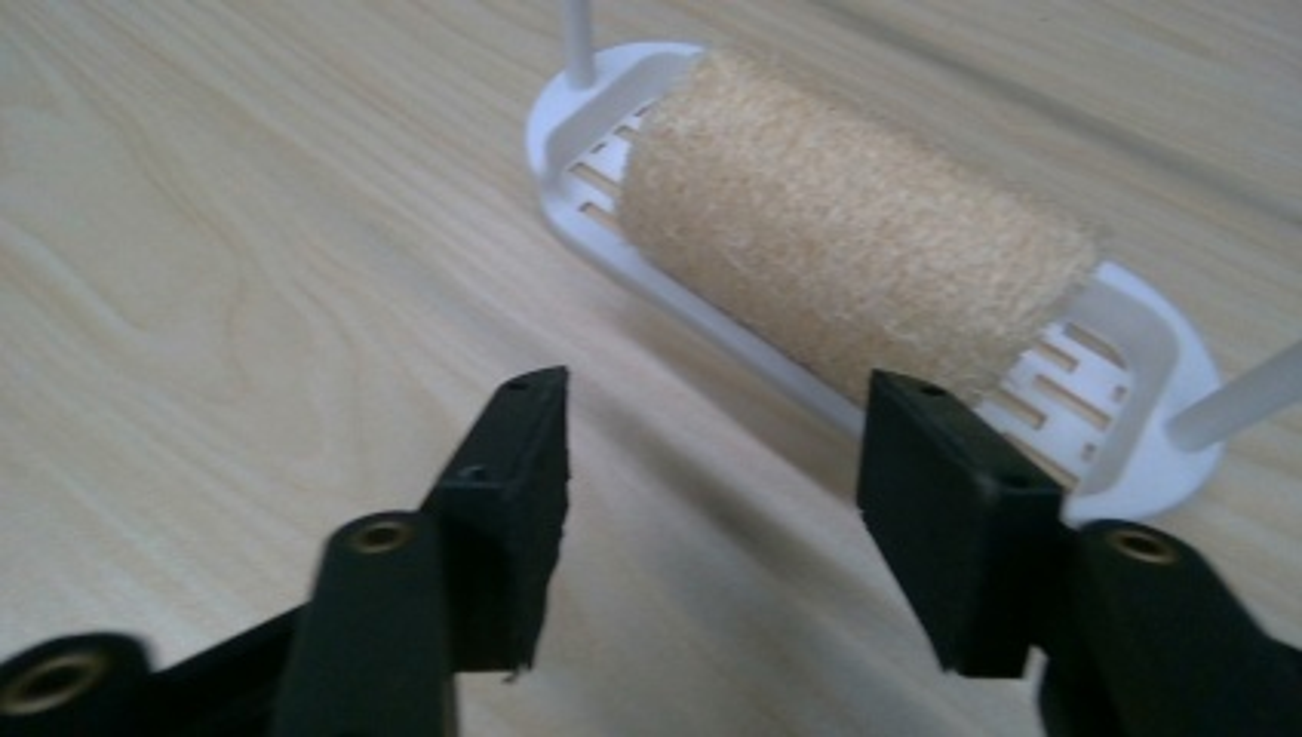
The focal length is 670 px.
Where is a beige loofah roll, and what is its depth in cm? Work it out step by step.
Pixel: (892, 265)
Edge pixels: (634, 145), (1031, 340)
Span in the image = √((1031 - 634)² + (340 - 145)²) = 442 px
Real span ≈ 7.8 cm
Distance = focal length · real span / span in the image = 670 · 7.8 / 442 = 11.8 cm
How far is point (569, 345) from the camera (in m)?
0.153
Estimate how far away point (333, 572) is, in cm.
6.1
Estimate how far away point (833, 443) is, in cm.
14.3
